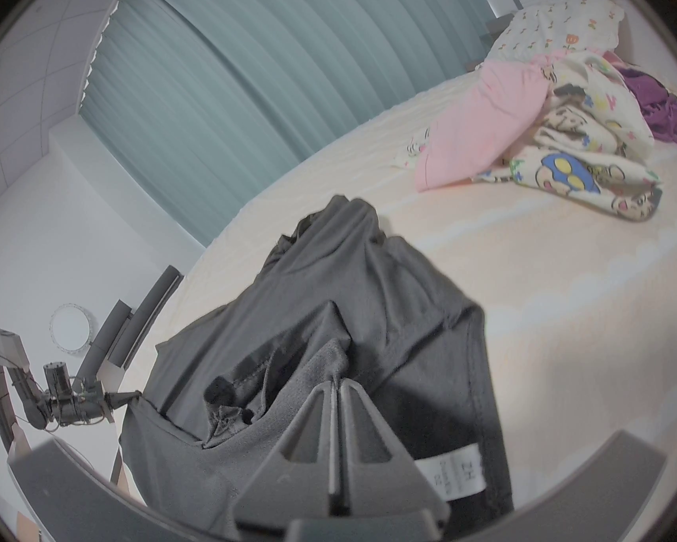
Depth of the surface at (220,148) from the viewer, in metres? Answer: Looks like 1.383m.
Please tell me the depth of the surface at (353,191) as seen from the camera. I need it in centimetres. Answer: Looks like 30.8cm.
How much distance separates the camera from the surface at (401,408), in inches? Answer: 3.4in.
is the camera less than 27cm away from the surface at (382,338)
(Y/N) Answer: Y
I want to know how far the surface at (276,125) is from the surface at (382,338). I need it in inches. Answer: My estimate is 63.4in.
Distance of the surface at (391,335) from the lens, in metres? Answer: It's roughly 0.110m from the lens.
